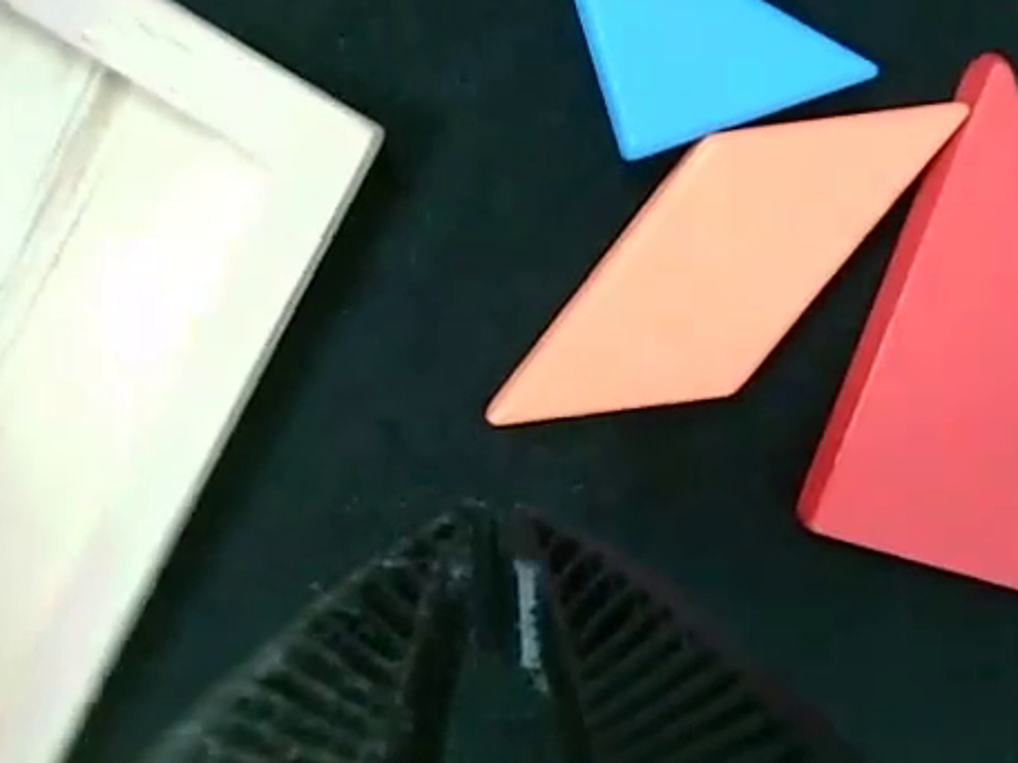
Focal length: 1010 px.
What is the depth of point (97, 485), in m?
0.148
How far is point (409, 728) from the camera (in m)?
0.096
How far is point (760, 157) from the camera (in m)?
0.138
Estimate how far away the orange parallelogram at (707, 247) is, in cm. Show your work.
Physical size ≈ 2.7 cm
Edge pixels: (650, 199), (795, 320)
Size in pixels = sqrt((795 - 650)^2 + (320 - 199)^2) = 189 px
Depth = focal length * physical size / size in pixels = 1010 * 2.7 / 189 = 14.4 cm
